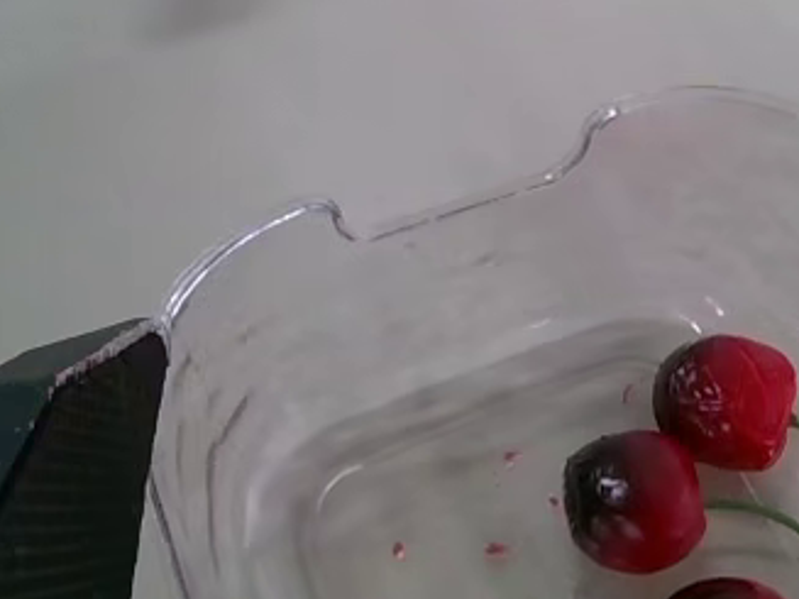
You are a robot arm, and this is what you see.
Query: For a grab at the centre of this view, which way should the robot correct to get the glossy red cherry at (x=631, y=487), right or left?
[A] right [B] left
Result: A
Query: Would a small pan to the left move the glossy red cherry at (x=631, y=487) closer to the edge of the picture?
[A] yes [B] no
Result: A
